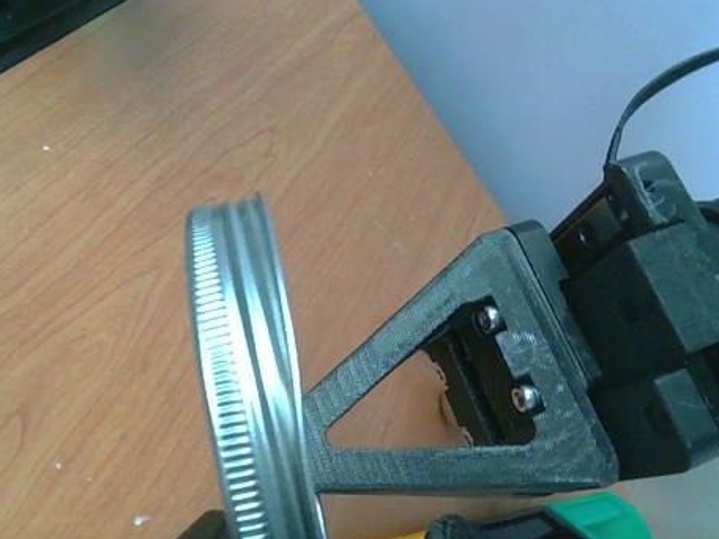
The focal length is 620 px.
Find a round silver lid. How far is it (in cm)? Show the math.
Location: (242, 319)
Opposite edges: (217, 457), (305, 440)
Size in pixels = √((305 - 217)² + (457 - 440)²) = 90 px
Physical size ≈ 1.2 cm
Depth = focal length × physical size / size in pixels = 620 × 1.2 / 90 = 8.3 cm
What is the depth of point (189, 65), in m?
0.401
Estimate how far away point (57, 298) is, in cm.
30.9
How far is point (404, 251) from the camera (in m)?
0.510
